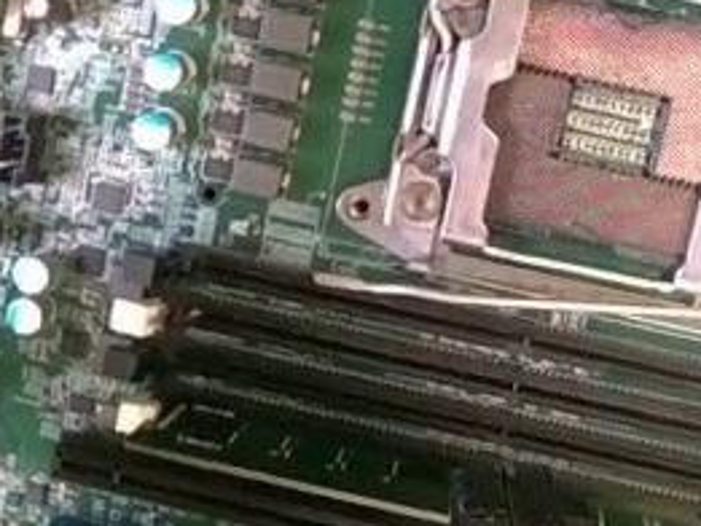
[INFO] 3D dist the ram at (x=280, y=479) to the empty CPU socket at (x=602, y=116): 10 cm
[INFO] 3D dist the spot at (x=653, y=264) to the spot at (x=235, y=57): 10 cm
[INFO] 3D dist the spot at (x=79, y=65) to the spot at (x=277, y=409): 8 cm
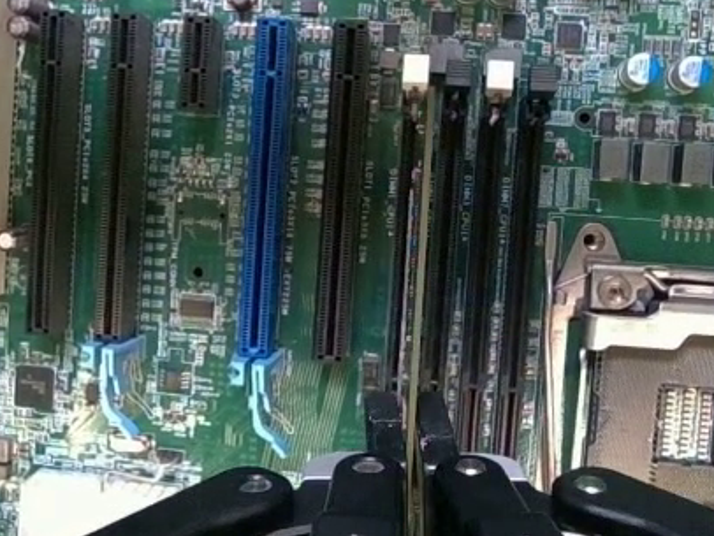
[INFO] 3D dist the ram at (x=415, y=280) to the mobo at (x=211, y=317): 6 cm
[INFO] 3D dist the spot at (x=139, y=262) to the spot at (x=561, y=289): 12 cm
[INFO] 3D dist the spot at (x=333, y=13) to the spot at (x=656, y=32): 9 cm
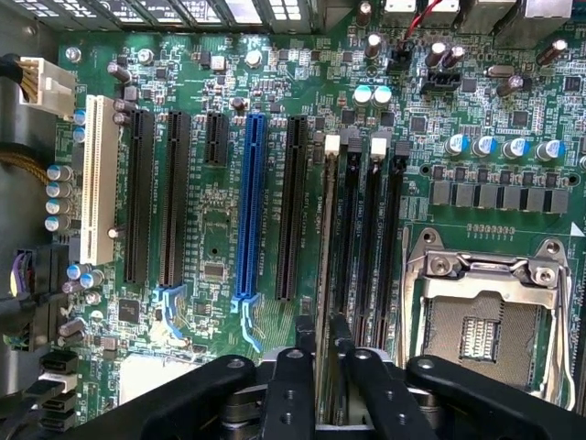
[INFO] 3D dist the motherboard at (x=221, y=238) to the spot at (x=524, y=335): 16 cm
[INFO] 3D dist the spot at (x=235, y=291) to the spot at (x=226, y=367): 8 cm
[INFO] 3D dist the spot at (x=353, y=379) to the spot at (x=259, y=196): 11 cm
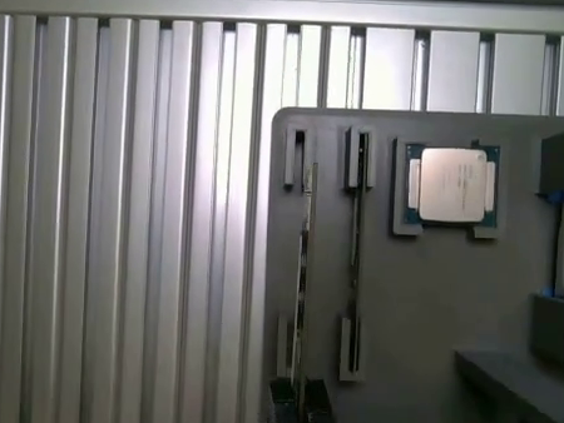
[INFO] 3D dist the spot at (x=196, y=36) to the square chip at (x=448, y=184): 18 cm
[INFO] 3D dist the spot at (x=490, y=0) to the thin dark strip at (x=355, y=257): 18 cm
[INFO] 3D dist the spot at (x=283, y=332) to the spot at (x=146, y=65): 19 cm
